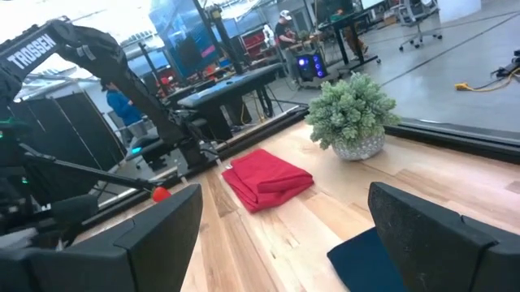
### I want to know how far the red cloth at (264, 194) is from the camera.
458 mm.

### Operator question: how far should I jog the arm left/right and up/down to center on the red cloth?
Left 5 mm, down 182 mm.

